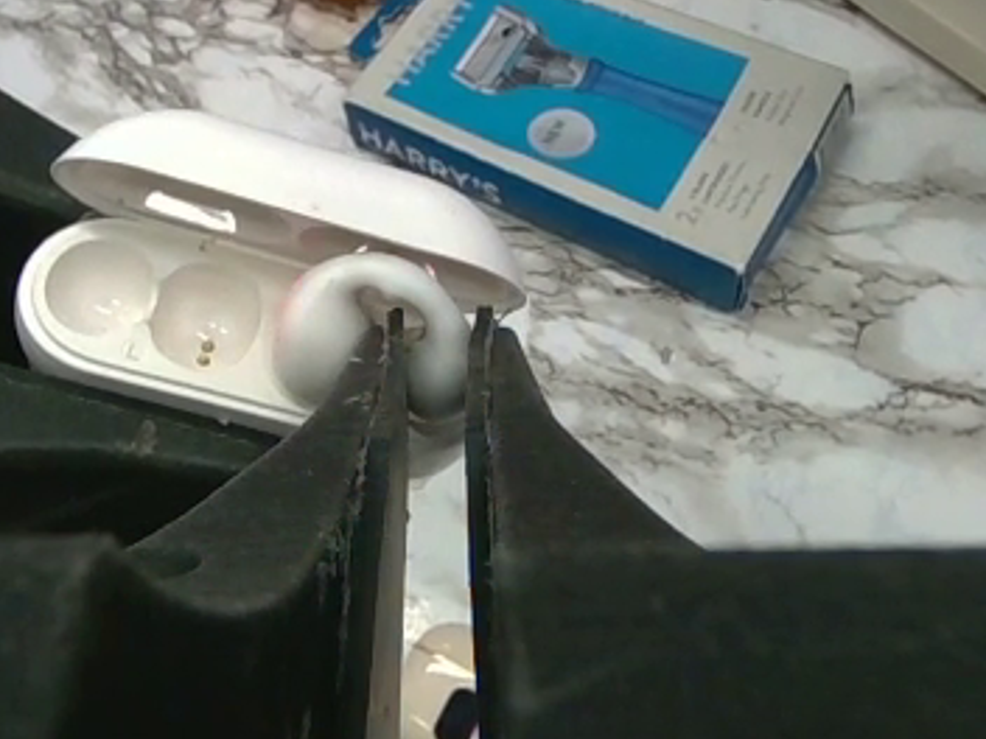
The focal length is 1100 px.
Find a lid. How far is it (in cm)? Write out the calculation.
Location: (278, 194)
Edge pixels: (76, 143), (512, 258)
Size in the image = sqrt((512 - 76)^2 + (258 - 143)^2) = 451 px
Real size: about 6.0 cm
Depth = focal length * real size / size in the image = 1100 * 6.0 / 451 = 14.6 cm
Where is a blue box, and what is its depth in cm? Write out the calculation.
Location: (654, 135)
Edge pixels: (404, 20), (805, 200)
Size in the image = sqrt((805 - 404)^2 + (200 - 20)^2) = 440 px
Real size: about 19.5 cm
Depth = focal length * real size / size in the image = 1100 * 19.5 / 440 = 48.8 cm
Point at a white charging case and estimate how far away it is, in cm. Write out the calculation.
Location: (149, 298)
Edge pixels: (234, 420), (312, 146)
Size in the image = sqrt((312 - 234)^2 + (420 - 146)^2) = 285 px
Real size: about 3.8 cm
Depth = focal length * real size / size in the image = 1100 * 3.8 / 285 = 14.7 cm
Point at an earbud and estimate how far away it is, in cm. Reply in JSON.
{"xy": [348, 292], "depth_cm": 14.7}
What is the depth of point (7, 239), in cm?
16.6
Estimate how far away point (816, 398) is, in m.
0.42
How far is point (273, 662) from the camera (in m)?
0.06
